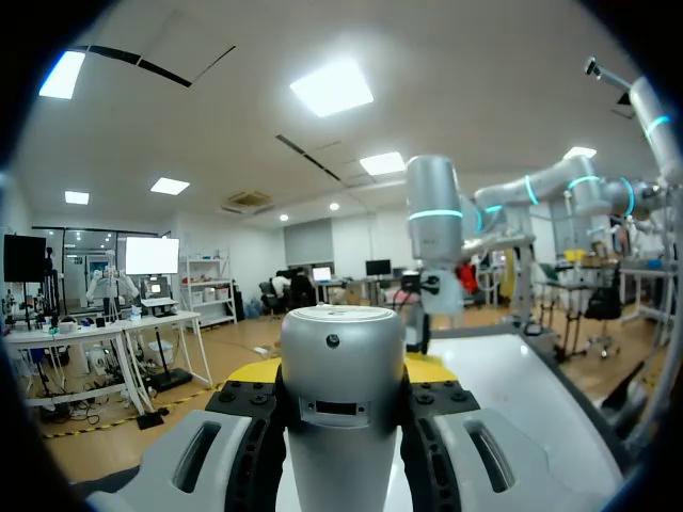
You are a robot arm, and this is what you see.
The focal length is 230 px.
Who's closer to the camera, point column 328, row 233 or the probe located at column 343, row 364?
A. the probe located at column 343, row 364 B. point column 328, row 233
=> A
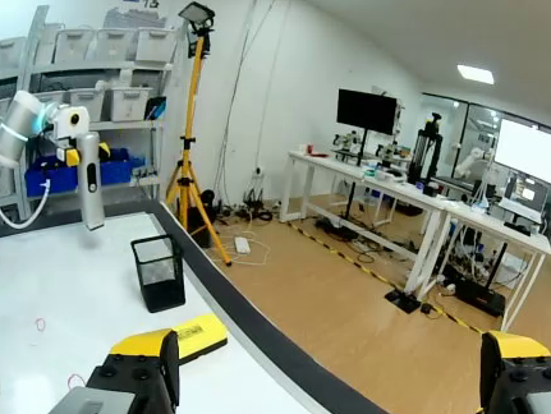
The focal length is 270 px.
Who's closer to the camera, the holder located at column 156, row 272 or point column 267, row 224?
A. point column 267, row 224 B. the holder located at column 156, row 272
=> B
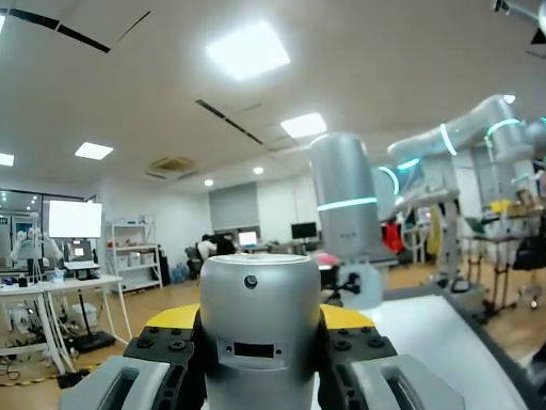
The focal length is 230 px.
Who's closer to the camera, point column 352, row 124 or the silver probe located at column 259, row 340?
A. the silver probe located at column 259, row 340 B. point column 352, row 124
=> A
